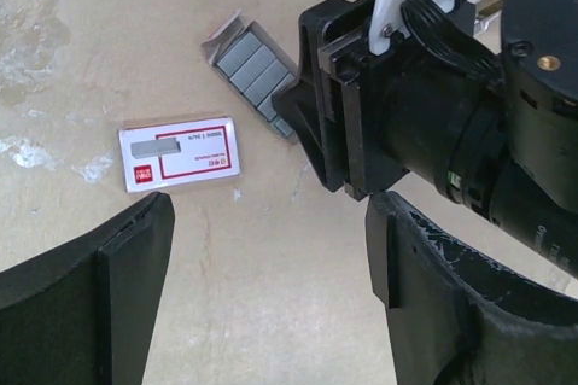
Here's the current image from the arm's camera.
Prompt: Let's figure out how wide the red-and-white box @ (176, 153) is.
(A) 3.5 centimetres (B) 6.6 centimetres (C) 1.9 centimetres
Response: A

Prompt: Work out how long the red-and-white box @ (176, 153) is.
(A) 2.0 centimetres (B) 6.7 centimetres (C) 3.7 centimetres
Response: B

Prompt: What's the depth of the red-and-white box @ (176, 153) in this frame?
(A) 117.0 centimetres (B) 60.2 centimetres (C) 30.9 centimetres
Response: C

